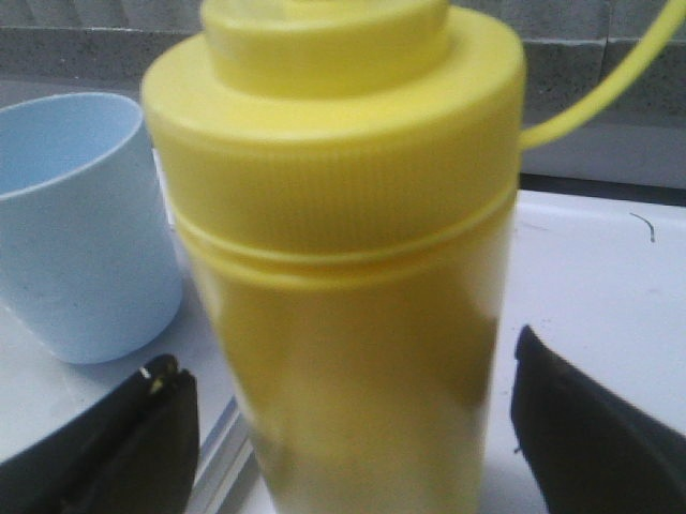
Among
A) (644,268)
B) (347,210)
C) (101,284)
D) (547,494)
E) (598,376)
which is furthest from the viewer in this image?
(644,268)

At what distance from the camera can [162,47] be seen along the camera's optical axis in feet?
1.22

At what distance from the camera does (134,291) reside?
0.19m

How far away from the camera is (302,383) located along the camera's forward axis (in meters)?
0.10

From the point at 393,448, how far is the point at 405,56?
0.07 meters

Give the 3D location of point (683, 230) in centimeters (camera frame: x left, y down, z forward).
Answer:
(-19.5, -0.8, 30.2)

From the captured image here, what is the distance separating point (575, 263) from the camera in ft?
0.95

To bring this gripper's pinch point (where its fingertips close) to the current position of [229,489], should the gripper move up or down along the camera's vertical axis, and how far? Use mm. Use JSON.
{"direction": "down", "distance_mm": 52}

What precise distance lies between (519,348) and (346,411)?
0.05m

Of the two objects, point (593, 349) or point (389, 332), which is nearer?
point (389, 332)

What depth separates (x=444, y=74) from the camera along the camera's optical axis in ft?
0.27

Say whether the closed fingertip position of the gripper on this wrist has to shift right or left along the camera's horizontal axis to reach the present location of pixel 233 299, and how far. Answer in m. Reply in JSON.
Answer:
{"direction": "left", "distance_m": 0.021}

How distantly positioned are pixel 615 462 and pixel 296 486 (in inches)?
2.96

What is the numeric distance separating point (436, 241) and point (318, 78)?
1.18 inches

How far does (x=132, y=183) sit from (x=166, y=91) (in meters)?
0.09

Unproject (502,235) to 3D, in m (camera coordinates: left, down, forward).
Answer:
(-0.030, -0.002, 0.099)

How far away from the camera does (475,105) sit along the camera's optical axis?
7.7 centimetres

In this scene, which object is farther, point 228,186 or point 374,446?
point 374,446

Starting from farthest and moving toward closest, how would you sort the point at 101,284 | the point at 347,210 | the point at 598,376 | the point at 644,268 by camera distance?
the point at 644,268 > the point at 598,376 > the point at 101,284 > the point at 347,210

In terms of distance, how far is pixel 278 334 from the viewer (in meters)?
0.09

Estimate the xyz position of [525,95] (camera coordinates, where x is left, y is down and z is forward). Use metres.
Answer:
(-0.106, -0.084, 0.301)

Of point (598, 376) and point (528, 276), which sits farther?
point (528, 276)

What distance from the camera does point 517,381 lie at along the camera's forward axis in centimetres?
11.1

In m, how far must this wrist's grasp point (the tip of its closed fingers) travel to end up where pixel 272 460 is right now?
0.03

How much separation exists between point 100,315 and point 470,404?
5.16 inches

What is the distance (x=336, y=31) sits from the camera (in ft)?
0.23

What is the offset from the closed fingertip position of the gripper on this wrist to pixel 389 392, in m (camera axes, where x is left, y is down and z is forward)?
(-0.006, -0.005, -0.020)
